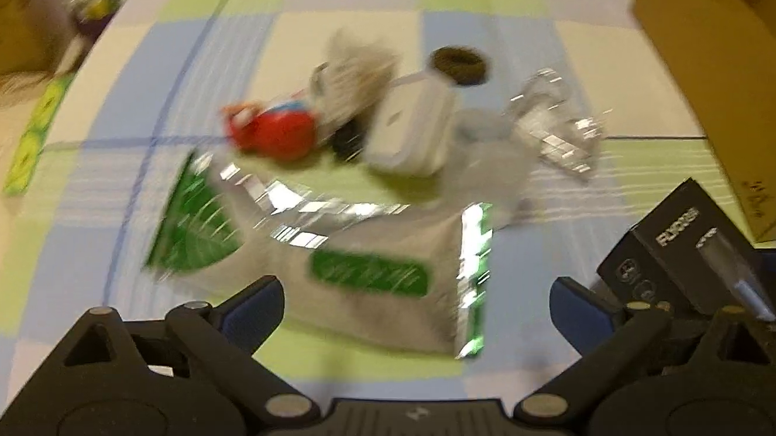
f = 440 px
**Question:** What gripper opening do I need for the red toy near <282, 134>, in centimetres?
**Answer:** Somewhere near 3.2 centimetres.

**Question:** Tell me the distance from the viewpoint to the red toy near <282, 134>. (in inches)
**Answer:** It's 10.8 inches away.

